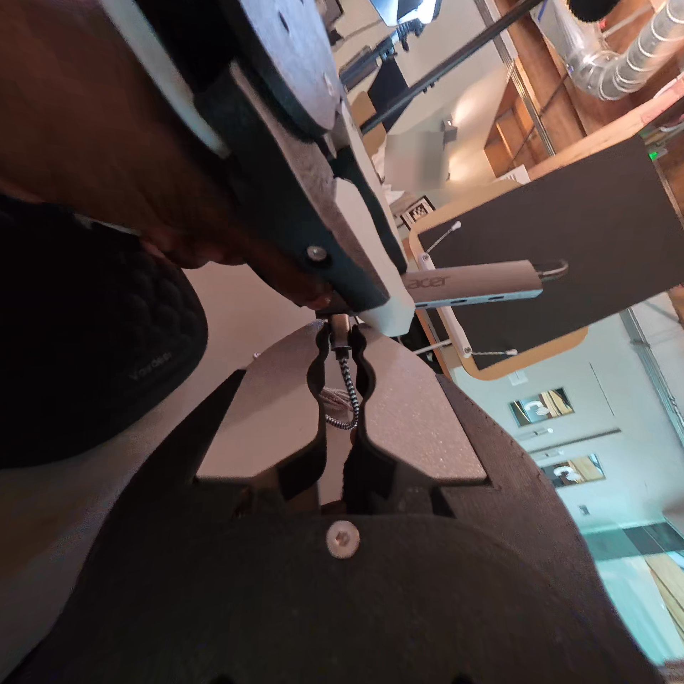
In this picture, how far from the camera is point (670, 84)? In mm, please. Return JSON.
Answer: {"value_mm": 2257}
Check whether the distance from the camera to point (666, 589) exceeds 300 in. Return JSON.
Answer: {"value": false}
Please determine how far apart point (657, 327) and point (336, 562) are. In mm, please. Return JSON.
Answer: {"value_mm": 5591}
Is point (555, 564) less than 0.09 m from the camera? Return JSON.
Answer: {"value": true}
